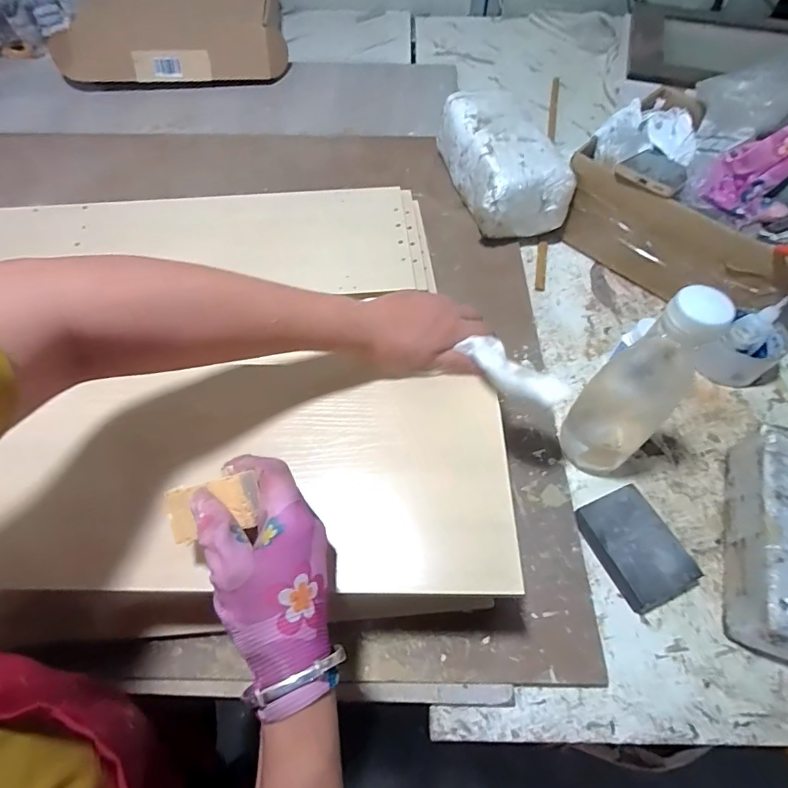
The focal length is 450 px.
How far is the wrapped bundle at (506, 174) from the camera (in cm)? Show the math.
Opposite edges: (459, 91), (543, 235)
Actual span ≈ 24.6 cm
Span in pixels = √((543 - 459)² + (235 - 91)²) = 167 px
Depth = focal length · actual span / span in pixels = 450 · 24.6 / 167 = 66.3 cm
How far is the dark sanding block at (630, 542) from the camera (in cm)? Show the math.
Opposite edges: (601, 497), (672, 600)
Actual span ≈ 12.0 cm
Span in pixels = √((672 - 601)² + (600 - 497)²) = 125 px
Depth = focal length · actual span / span in pixels = 450 · 12.0 / 125 = 43.2 cm
